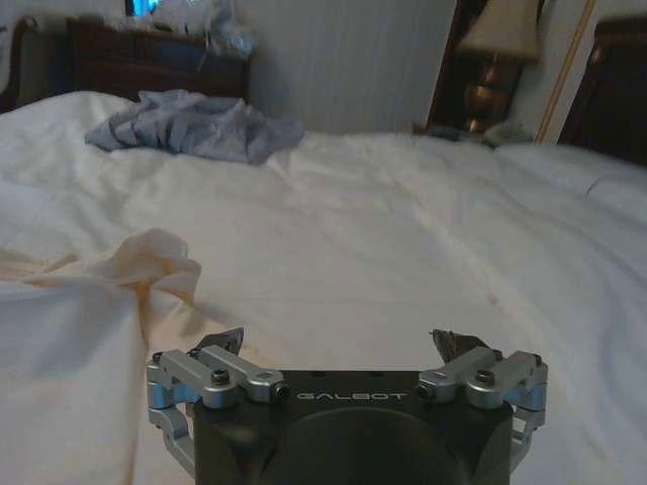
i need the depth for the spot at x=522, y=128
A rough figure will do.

around 2.0 m

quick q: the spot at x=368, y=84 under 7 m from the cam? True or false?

true

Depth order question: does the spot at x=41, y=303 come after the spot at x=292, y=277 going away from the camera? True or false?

false

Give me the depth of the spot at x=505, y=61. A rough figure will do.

around 2.1 m

